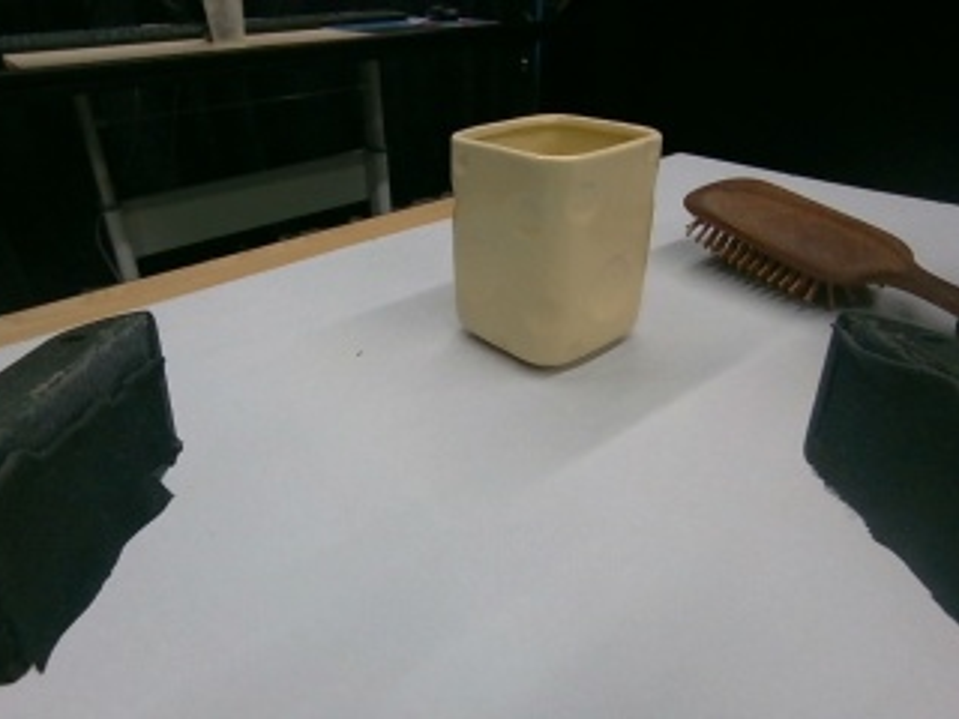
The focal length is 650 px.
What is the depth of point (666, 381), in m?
0.329
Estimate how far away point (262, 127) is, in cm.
205.2
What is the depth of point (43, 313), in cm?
45.0
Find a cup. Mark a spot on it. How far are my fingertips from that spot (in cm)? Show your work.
Where the fingertips would meet: at (475, 331), depth ≈ 10.8 cm
Cup: at (555, 172), depth ≈ 27.9 cm
Ahead = object depth - fingertip depth = 27.9 - 10.8 = 17.1 cm
Right of the fingertips ≈ 4.2 cm
Down from the fingertips ≈ -7.6 cm
Straight-line distance = √(ahead² + right² + down²) = √(17.1² + 4.2² + (-7.6)²) = 19.2 cm
